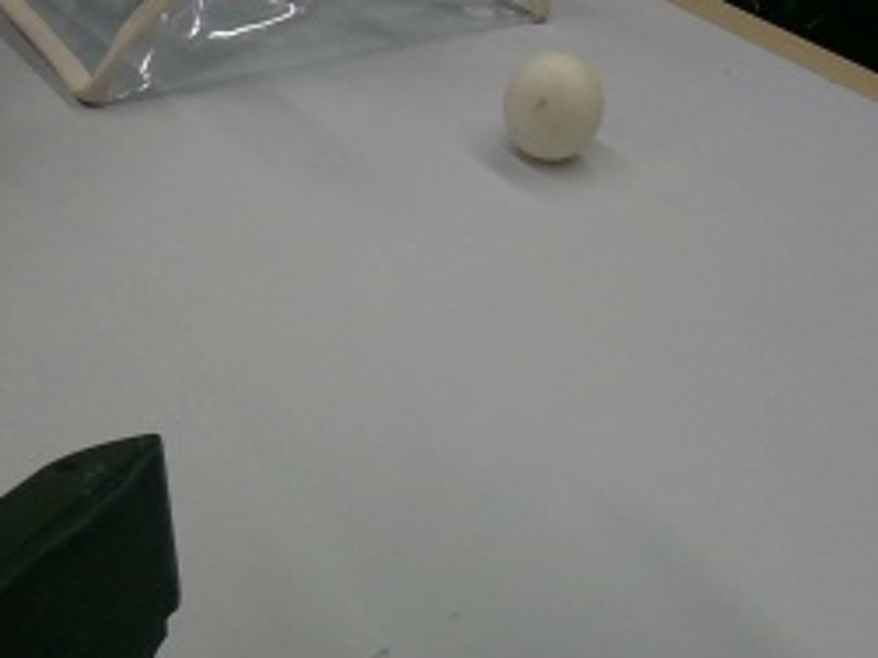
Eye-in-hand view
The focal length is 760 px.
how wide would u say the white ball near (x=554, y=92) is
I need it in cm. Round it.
4 cm.
